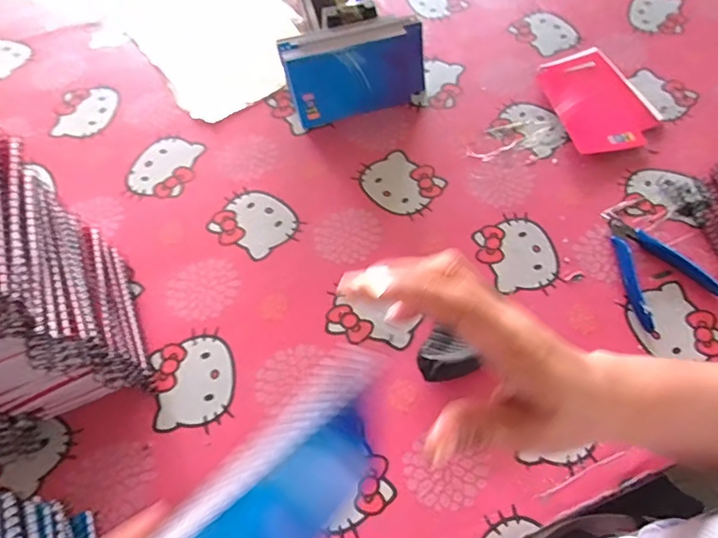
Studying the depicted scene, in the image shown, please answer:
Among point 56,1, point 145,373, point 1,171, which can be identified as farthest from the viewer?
point 56,1

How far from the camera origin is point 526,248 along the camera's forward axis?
491 millimetres

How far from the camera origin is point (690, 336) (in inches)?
17.16

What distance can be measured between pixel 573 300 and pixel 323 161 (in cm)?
29.8

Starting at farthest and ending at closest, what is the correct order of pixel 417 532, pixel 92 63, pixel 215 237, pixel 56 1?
pixel 56 1
pixel 92 63
pixel 215 237
pixel 417 532

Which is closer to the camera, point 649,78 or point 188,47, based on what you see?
point 649,78

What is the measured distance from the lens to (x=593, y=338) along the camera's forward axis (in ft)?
1.47

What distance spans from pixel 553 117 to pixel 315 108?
10.46 inches

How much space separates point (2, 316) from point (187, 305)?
0.19m

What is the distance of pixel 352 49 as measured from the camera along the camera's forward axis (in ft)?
1.78

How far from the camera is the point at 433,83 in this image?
60.3cm

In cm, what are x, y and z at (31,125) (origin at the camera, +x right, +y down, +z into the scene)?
(-37.4, -16.5, 62.4)

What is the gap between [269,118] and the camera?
604mm

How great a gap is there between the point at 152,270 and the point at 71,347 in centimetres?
17.5

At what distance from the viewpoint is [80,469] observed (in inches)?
16.98

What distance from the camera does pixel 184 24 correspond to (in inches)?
27.53

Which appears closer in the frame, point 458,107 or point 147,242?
point 147,242

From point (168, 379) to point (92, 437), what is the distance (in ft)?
0.23

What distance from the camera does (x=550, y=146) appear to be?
1.799 ft

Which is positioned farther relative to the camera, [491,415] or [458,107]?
[458,107]

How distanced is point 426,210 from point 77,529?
0.39 metres

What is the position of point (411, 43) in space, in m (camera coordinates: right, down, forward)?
(0.057, -0.243, 0.553)

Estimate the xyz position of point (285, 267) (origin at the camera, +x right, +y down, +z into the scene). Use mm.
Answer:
(-70, -2, 507)
